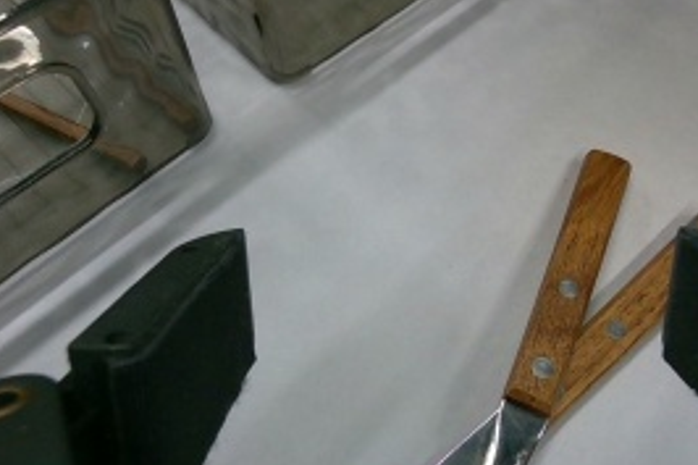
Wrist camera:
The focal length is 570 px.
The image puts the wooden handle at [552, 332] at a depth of 15.9 centimeters.
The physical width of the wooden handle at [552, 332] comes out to 1.4 centimeters.
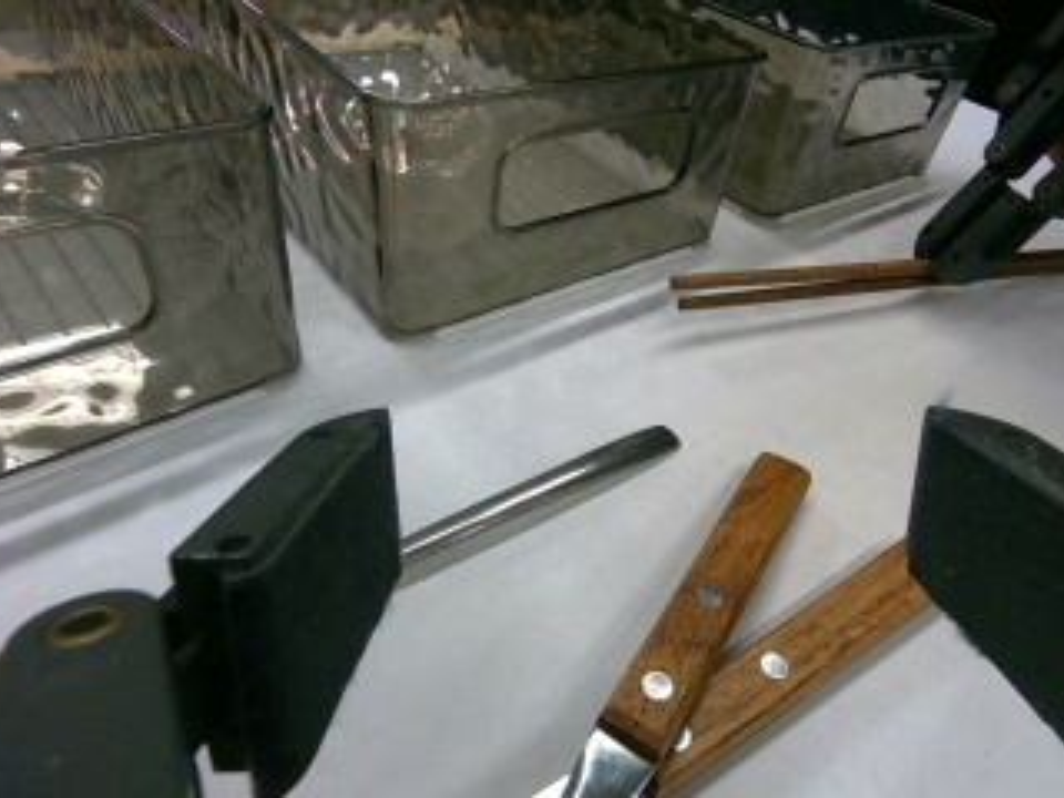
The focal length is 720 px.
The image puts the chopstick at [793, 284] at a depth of 27.7 centimeters.
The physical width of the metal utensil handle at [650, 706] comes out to 1.4 centimeters.
